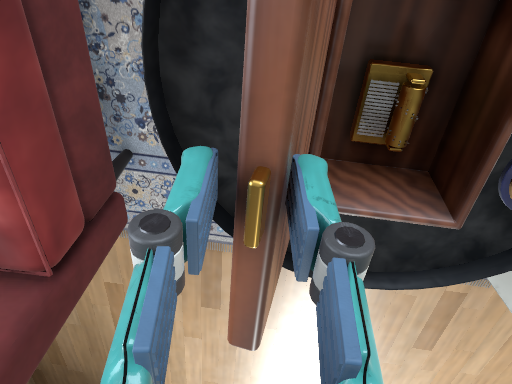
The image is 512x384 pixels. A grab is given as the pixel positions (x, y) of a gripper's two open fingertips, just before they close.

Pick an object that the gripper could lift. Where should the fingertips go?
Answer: [[345, 99], [424, 110]]

